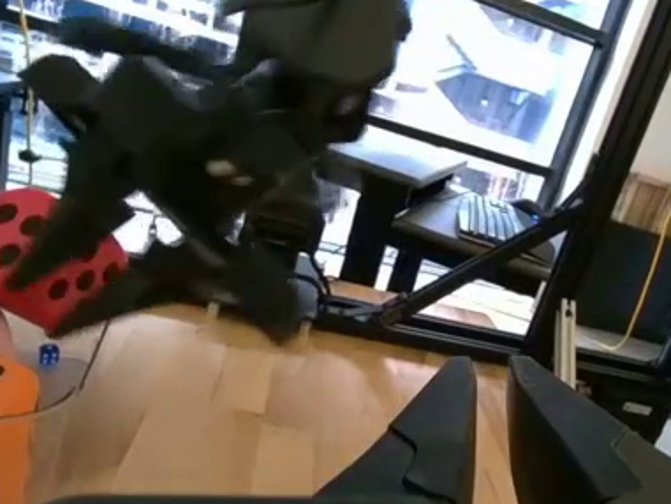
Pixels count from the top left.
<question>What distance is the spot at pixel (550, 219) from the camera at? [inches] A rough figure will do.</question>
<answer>About 27 inches from the camera.</answer>
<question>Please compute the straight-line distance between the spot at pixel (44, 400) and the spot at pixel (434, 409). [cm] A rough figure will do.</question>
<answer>Just about 49 centimetres.</answer>
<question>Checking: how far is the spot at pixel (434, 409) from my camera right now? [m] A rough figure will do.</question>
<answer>About 0.08 metres.</answer>
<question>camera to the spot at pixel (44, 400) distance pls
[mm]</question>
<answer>Its depth is about 492 millimetres.</answer>
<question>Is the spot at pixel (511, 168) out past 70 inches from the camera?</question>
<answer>yes</answer>
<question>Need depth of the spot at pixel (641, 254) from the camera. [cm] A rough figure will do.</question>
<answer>310 centimetres from the camera.</answer>
